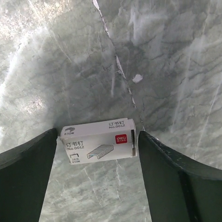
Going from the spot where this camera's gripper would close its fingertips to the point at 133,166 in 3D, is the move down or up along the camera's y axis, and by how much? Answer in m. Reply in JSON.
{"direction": "down", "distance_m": 0.035}

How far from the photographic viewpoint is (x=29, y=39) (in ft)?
0.374

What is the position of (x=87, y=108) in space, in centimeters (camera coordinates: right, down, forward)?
(-1.8, -0.2, 14.2)

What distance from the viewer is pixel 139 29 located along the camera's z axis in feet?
0.383

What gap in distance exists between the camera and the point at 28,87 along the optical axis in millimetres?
130

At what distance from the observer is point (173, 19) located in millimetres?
116

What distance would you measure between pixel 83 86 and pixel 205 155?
13.4 centimetres

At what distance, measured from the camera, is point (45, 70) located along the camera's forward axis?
125 mm

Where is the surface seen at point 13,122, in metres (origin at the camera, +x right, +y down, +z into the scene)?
(-0.079, 0.009, 0.143)

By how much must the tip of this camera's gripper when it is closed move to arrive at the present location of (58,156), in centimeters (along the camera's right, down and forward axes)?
(-3.7, 2.3, 1.5)

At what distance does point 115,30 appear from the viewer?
0.116 m

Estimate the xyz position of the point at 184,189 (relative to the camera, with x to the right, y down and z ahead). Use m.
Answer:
(0.025, 0.027, 0.063)

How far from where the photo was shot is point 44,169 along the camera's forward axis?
0.392ft

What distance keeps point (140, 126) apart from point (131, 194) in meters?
0.091

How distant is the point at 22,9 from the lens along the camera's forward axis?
0.106 m

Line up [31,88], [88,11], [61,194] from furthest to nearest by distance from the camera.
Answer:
[61,194] > [31,88] > [88,11]

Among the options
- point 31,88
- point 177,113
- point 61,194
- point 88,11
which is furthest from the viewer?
point 61,194

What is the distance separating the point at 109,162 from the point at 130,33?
4.50 inches

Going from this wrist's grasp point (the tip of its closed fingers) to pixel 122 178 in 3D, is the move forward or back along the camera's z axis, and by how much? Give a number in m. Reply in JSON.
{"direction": "forward", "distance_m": 0.036}

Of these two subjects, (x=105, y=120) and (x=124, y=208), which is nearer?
(x=105, y=120)

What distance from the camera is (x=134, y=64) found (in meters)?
0.128

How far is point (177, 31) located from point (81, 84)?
0.073 m

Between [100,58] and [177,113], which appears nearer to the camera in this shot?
[100,58]

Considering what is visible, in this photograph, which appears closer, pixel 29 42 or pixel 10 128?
pixel 29 42

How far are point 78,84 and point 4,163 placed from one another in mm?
73

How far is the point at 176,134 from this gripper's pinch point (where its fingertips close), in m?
0.070

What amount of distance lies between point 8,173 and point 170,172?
6.8 cm
